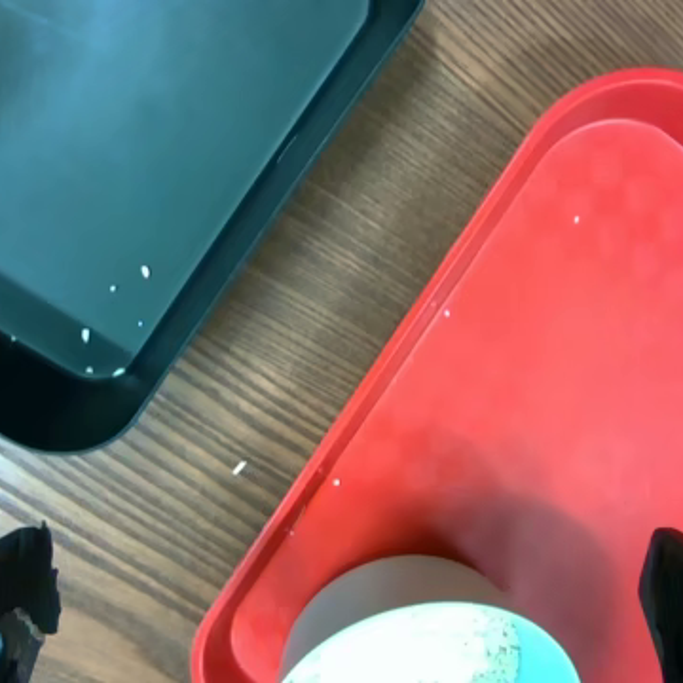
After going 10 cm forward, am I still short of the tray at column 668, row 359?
Yes
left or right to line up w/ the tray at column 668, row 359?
Right
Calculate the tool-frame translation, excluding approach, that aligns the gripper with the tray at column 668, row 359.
12.5 cm right, 4.0 cm down
